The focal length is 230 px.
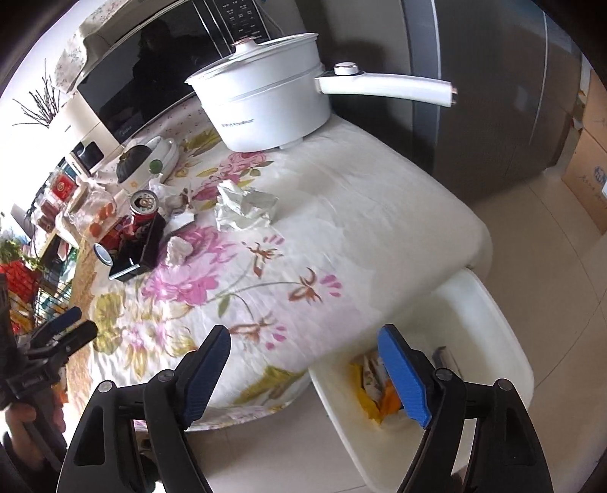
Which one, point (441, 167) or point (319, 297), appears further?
point (441, 167)

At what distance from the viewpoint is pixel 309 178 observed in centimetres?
30.2

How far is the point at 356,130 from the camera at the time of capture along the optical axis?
33.7cm

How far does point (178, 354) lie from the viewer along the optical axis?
0.224 m

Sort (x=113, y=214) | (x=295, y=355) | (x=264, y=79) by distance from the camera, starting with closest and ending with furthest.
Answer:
(x=295, y=355) → (x=264, y=79) → (x=113, y=214)

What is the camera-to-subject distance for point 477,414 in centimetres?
5.7

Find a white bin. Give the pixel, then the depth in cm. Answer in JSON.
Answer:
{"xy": [489, 325], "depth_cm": 21.4}

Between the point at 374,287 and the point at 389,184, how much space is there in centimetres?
13.9

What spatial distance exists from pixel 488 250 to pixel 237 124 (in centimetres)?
39.1

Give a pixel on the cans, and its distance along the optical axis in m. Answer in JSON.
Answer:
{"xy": [142, 211], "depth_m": 0.270}

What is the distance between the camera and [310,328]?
203mm

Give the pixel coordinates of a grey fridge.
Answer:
(493, 95)

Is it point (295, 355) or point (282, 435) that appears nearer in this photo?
point (295, 355)

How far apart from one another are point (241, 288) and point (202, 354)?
0.517 ft

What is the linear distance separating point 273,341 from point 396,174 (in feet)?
0.804

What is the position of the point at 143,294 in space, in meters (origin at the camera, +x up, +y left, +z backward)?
(-0.042, 0.244, -0.291)

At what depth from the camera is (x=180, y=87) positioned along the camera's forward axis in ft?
1.190

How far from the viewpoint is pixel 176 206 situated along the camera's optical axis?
335 millimetres

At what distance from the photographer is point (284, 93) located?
267 mm

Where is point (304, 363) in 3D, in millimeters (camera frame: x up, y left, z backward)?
(-84, 1, -192)
